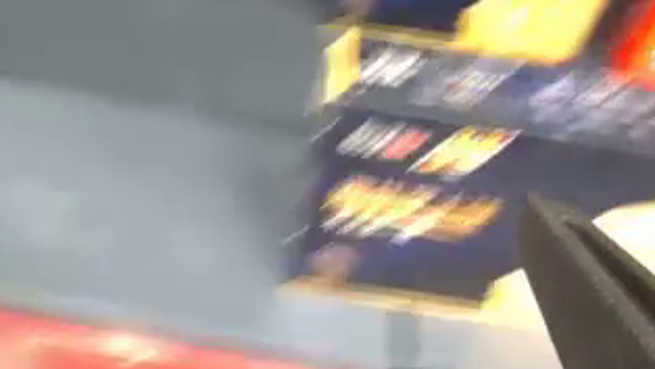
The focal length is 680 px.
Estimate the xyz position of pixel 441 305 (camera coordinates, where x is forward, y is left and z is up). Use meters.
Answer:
(0.306, -0.048, -0.053)

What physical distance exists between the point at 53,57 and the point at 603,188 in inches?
11.24

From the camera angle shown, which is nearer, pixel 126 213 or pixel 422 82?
pixel 422 82

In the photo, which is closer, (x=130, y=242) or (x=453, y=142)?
(x=453, y=142)

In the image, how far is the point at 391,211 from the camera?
27.0 centimetres

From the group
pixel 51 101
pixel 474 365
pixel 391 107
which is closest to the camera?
pixel 391 107

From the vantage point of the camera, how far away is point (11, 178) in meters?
0.306

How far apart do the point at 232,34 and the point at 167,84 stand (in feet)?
0.210

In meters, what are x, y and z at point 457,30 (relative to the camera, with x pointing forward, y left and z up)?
(0.467, -0.081, 0.099)

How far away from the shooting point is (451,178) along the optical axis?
259 millimetres

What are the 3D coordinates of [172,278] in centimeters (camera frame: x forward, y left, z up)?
(28.7, 6.7, -4.1)

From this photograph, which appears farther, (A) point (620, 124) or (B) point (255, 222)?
(B) point (255, 222)

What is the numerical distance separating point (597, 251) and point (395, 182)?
0.148m

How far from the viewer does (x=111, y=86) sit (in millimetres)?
368

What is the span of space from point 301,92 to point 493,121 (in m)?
0.171

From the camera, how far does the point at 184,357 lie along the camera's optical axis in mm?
270

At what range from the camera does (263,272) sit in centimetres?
30.2

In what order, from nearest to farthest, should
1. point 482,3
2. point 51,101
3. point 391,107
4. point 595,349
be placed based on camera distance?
point 595,349, point 391,107, point 51,101, point 482,3

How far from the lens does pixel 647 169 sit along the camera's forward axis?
0.848 feet

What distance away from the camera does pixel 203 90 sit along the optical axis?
381mm

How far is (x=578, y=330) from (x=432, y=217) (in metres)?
0.161

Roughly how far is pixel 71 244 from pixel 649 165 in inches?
8.90

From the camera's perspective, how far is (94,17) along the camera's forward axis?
0.406m
